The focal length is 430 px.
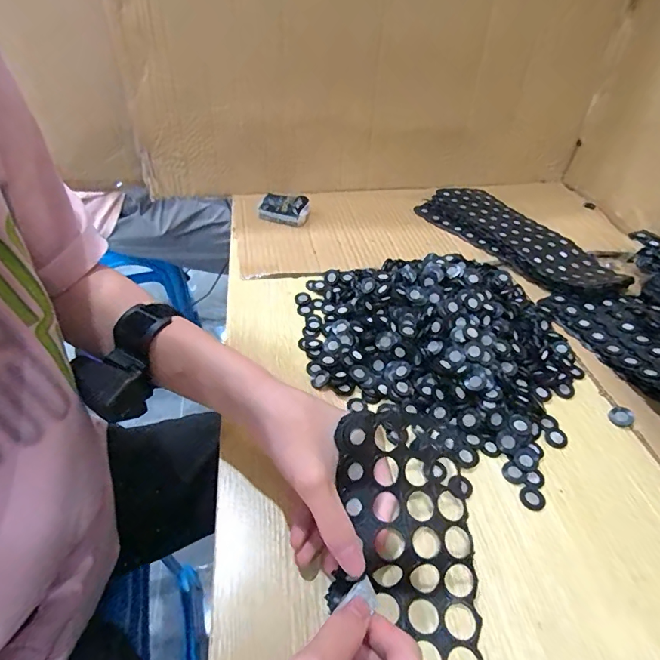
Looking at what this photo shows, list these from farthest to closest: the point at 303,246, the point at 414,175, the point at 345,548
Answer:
the point at 414,175
the point at 303,246
the point at 345,548

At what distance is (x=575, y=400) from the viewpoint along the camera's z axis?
41.5 cm

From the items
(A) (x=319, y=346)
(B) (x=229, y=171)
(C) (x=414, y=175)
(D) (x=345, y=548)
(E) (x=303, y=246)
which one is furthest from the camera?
(C) (x=414, y=175)

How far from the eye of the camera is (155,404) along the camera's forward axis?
0.572 m

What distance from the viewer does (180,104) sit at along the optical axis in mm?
593

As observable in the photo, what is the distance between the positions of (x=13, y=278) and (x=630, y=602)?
0.443 meters

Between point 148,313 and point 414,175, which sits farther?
point 414,175

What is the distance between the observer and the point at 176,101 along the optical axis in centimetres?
59.1

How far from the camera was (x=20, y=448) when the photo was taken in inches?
11.19

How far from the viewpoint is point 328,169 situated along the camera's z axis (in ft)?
2.207

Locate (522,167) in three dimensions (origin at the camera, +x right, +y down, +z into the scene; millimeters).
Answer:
(339, -287, 763)

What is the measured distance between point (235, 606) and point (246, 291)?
32.3cm

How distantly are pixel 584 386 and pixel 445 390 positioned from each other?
0.157 m

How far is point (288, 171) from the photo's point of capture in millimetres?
660

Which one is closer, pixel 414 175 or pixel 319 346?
pixel 319 346

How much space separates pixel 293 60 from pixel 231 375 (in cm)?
50.3

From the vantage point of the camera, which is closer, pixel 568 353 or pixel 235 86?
pixel 568 353

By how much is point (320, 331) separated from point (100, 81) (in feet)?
1.519

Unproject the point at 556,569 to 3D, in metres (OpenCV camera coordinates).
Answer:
(0.156, 0.164, 0.298)

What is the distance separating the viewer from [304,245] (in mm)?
576

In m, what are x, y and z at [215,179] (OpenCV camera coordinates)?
(-0.171, -0.225, 0.648)

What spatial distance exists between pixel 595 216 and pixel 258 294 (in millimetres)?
552

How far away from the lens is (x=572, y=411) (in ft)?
1.329
